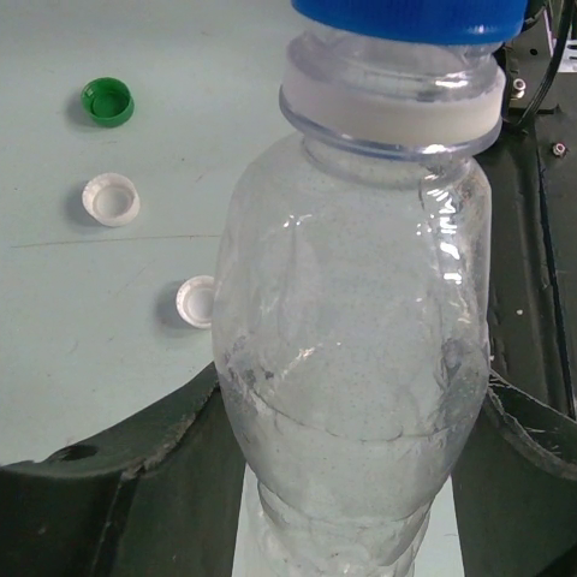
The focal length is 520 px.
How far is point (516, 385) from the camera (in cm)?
33.9
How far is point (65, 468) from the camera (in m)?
0.060
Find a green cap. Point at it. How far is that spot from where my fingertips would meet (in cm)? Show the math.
Where the fingertips would meet: pixel (351, 351), depth ≈ 14.9 cm
Green cap: pixel (107, 101), depth ≈ 33.7 cm
Forward = object depth - fingertip depth = 33.7 - 14.9 = 18.8 cm
Right of the fingertips ≈ -16.4 cm
Down from the fingertips ≈ -14.1 cm
Total distance = √(forward² + right² + down²) = √(18.8² + (-16.4)² + (-14.1)²) = 28.7 cm
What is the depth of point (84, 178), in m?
0.327
